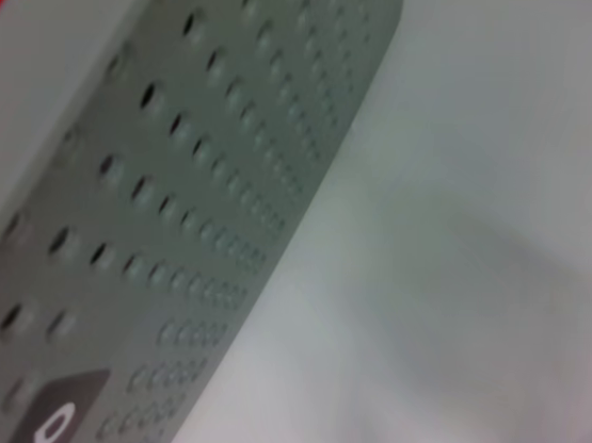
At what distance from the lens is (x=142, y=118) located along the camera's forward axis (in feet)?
0.251

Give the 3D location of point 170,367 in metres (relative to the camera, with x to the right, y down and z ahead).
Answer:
(-0.027, 0.032, 0.142)

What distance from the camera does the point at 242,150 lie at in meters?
0.116

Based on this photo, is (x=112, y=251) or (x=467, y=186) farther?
(x=467, y=186)

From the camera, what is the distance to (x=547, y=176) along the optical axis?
0.650ft

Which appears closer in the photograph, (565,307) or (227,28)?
(227,28)

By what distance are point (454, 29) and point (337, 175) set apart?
61 millimetres

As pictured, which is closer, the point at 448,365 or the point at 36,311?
the point at 36,311

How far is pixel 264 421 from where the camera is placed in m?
0.197

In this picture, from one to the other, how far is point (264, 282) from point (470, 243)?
6.4 centimetres

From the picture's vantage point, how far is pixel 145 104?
2.98 inches

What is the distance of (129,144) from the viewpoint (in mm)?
77

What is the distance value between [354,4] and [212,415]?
128mm

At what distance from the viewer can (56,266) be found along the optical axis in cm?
7.7

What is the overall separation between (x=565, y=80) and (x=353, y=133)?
0.220 feet

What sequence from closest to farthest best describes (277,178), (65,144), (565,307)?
(65,144)
(277,178)
(565,307)

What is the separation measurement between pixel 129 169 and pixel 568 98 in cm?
16.3

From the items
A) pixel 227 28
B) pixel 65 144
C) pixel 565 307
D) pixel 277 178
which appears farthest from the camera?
pixel 565 307

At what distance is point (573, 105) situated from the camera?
0.658 ft

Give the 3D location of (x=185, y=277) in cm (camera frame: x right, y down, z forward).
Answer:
(-2.1, 1.0, 12.1)

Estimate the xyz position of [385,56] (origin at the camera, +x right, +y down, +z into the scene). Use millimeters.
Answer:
(29, -53, 210)

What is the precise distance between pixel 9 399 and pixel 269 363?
12.1 cm

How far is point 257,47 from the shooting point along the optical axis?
0.099 metres
